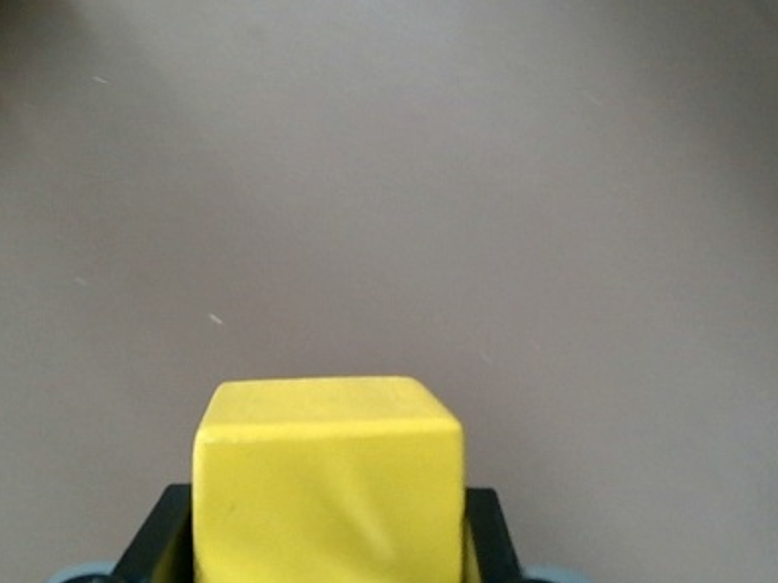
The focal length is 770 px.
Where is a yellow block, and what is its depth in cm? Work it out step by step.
Pixel: (327, 479)
Endpoints: (194, 538), (461, 538)
Size in the image = 461 - 194 = 267 px
Real size: about 4.9 cm
Depth = focal length * real size / size in the image = 770 * 4.9 / 267 = 14.1 cm
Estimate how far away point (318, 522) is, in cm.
13.7
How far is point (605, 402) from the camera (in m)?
0.518
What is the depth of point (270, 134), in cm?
53.0
